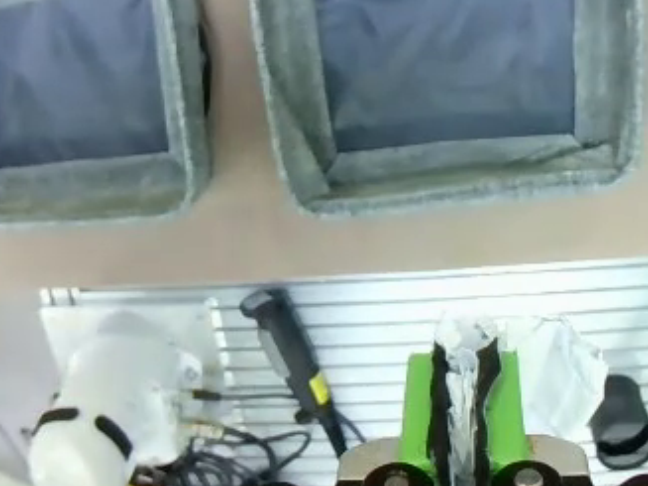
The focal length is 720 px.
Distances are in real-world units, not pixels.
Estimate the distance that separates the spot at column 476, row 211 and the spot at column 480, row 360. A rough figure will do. 51 centimetres
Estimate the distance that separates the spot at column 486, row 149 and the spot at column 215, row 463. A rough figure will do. 62 centimetres
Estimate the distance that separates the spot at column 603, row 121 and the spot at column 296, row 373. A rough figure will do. 48 centimetres
